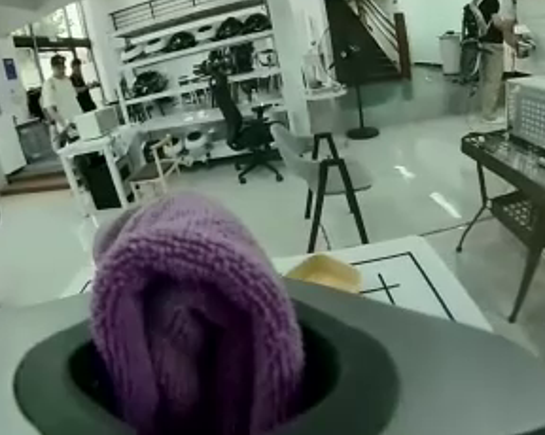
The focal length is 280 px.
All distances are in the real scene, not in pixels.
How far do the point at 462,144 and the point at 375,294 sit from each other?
1249mm

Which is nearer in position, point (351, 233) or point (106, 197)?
point (351, 233)

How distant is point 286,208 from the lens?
252.9 cm

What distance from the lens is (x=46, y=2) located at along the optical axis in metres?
2.559

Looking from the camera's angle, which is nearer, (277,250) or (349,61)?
(277,250)

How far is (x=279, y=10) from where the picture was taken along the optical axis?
9.337 ft

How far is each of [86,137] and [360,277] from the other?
3.016 m

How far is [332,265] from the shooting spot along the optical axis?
58.0 cm

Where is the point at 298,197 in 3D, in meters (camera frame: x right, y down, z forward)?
(0.231, -0.173, 2.645)

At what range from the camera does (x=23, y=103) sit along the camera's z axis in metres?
4.289

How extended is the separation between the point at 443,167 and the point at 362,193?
878 millimetres

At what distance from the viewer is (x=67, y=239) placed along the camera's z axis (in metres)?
2.487

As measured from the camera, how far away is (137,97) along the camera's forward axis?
3.062 metres

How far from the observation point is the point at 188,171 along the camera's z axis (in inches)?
143.51

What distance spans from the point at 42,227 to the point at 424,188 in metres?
3.929

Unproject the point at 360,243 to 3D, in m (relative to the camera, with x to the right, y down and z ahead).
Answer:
(0.585, 0.180, 1.995)
